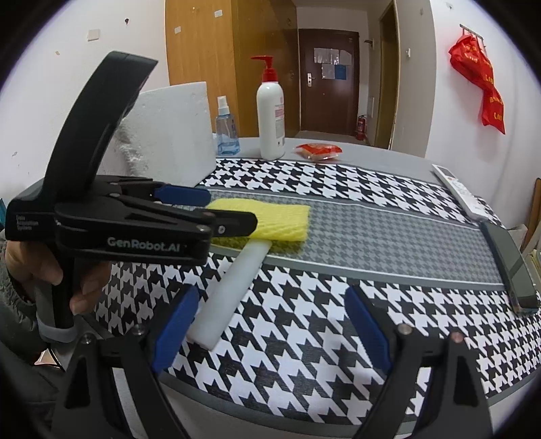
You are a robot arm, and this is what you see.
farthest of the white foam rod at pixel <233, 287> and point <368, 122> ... point <368, 122>
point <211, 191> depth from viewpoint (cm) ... 28.8
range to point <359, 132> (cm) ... 304.6
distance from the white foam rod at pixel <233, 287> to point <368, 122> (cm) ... 362.5
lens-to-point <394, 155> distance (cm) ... 40.1
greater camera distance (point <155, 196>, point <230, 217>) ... point <155, 196>
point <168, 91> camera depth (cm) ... 19.5
